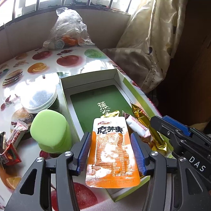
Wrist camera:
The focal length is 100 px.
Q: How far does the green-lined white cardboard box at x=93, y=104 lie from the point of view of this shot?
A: ~21.5 cm
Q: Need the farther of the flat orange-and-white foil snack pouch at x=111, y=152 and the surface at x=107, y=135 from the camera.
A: the surface at x=107, y=135
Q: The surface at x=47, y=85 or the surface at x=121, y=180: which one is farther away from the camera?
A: the surface at x=47, y=85
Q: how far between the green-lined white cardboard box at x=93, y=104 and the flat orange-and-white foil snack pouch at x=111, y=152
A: ~13.2 cm
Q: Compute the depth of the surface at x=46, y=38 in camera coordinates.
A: ~37.3 cm
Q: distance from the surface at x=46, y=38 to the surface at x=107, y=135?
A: ~56.7 cm
